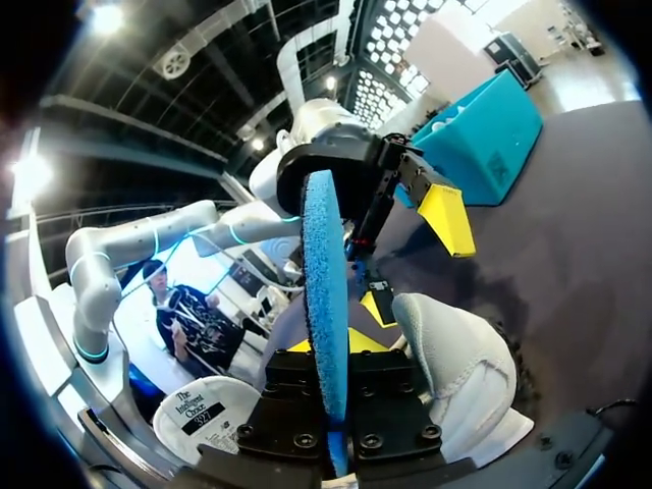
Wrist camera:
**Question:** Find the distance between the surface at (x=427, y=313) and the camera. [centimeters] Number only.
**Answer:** 7.9

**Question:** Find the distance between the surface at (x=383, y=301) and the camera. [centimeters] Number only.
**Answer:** 17.6

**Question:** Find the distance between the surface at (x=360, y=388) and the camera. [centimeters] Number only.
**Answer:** 6.5

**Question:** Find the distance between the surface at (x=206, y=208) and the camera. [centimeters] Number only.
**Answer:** 52.3

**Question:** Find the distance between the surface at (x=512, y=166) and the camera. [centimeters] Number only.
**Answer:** 24.0

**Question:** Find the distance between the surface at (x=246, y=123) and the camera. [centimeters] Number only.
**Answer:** 483.7

